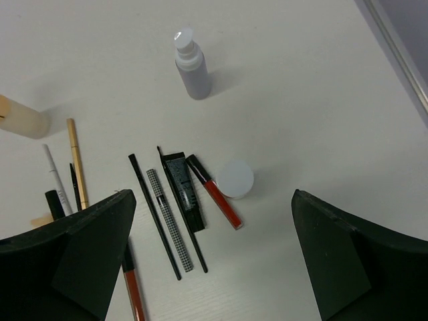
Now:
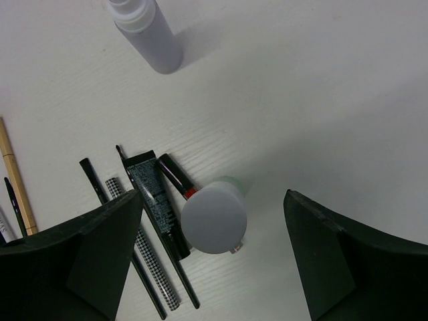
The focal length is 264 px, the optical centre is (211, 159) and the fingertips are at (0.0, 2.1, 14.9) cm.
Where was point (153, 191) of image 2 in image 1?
[182, 179]
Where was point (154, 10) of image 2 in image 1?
[202, 59]
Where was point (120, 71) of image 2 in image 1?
[164, 94]
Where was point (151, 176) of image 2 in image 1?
[182, 169]
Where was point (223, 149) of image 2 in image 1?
[235, 155]
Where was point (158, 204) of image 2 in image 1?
[185, 189]
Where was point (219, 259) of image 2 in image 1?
[227, 233]
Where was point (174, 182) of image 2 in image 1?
[197, 175]
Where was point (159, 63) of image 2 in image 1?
[195, 92]
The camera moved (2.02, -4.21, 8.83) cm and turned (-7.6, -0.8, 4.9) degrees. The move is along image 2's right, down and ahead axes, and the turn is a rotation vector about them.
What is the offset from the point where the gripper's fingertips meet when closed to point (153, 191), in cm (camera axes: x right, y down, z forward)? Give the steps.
Same point in image 1: (182, 179)
Lens distortion: small
With the camera's turn undone = (182, 179) rotated by (7.6, 0.8, -4.9) degrees = (186, 146)
Disparity in y = 146 − 191 = -45 px
Pixels from centre = 146 − 159 = -13 px
Depth = (focal length × move down − pixels from centre × move ahead) / disparity = (264 × (-4.21) − (-13) × 8.83) / (-45) = (-1111.44 − (-114.79)) / (-45) = -996.65 / (-45) = 22.1 cm
Right of the camera = (x − centre x) × depth / focal length = (153 − 211) × 22.1 / 264 = -4.9 cm
Down from the camera = (y − centre y) × depth / focal length = (191 − 159) × 22.1 / 264 = 2.7 cm
Offset = (right, down, depth) − fingertips = (-4.9, 2.7, 22.1) − (0.0, 2.1, 14.9) = (-4.9, 0.6, 7.2) cm
Between the fingers? no
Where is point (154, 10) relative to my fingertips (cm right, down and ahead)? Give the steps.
Same point in image 1: (202, 59)
Lens distortion: small
With the camera's turn undone = (202, 59) rotated by (7.6, 0.8, -4.9) degrees = (195, 18)
Disparity in x = 195 − 154 = 41 px
Pixels from centre = 195 − 211 = -16 px
Depth = (focal length × move right − pixels from centre × move ahead) / disparity = (264 × 2.02 − (-16) × 8.83) / 41 = (533.28 − (-141.28)) / 41 = 674.56 / 41 = 16.5 cm
Right of the camera ≈ -3.6 cm
Down from the camera ≈ -9.5 cm
Offset = (right, down, depth) − fingertips = (-3.6, -9.5, 16.5) − (0.0, 2.1, 14.9) = (-3.6, -11.6, 1.6) cm
Between the fingers? no
